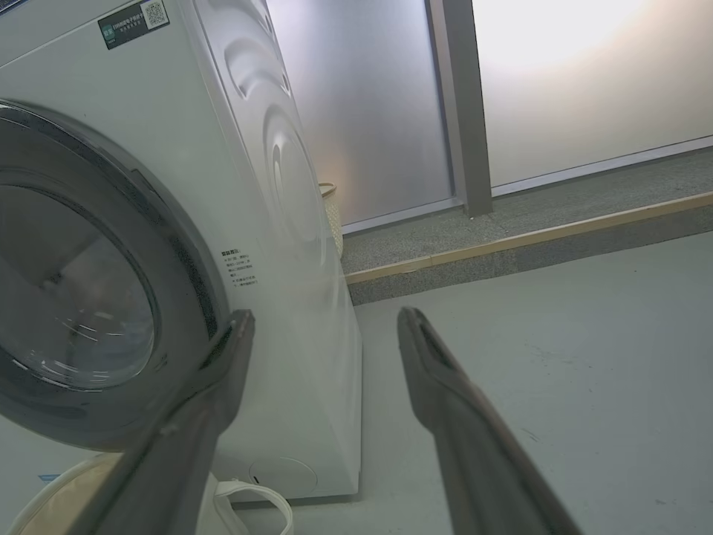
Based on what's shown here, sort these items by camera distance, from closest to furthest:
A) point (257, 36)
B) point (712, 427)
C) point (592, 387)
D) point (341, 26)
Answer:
point (257, 36)
point (712, 427)
point (592, 387)
point (341, 26)

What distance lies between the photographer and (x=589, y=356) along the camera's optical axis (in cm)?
82.5

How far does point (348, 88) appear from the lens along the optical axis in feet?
4.03

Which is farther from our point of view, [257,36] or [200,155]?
[257,36]

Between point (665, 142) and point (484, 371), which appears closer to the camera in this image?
point (484, 371)

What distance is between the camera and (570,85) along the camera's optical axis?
48.40 inches

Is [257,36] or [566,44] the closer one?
[257,36]

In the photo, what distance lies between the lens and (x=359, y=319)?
1140 millimetres

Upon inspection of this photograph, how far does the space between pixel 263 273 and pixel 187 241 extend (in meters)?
0.09

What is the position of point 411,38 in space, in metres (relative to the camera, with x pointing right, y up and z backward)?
(0.172, 0.731, -1.169)

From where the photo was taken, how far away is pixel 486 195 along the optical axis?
1324 millimetres

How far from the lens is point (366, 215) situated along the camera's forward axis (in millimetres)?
1435

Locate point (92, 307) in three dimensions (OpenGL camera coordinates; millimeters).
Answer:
(-404, -62, -523)

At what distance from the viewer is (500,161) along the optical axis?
1352 mm

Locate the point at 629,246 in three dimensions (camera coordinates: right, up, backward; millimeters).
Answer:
(817, 64, -1150)

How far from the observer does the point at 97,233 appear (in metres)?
0.45

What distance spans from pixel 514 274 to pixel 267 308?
952 millimetres

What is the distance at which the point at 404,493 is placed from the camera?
24.80 inches

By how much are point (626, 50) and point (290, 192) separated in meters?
1.28

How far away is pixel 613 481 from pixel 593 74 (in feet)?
3.94

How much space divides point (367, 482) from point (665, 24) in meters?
1.55

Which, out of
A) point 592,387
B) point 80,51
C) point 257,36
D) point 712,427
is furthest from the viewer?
point 592,387

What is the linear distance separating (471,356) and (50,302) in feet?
2.79
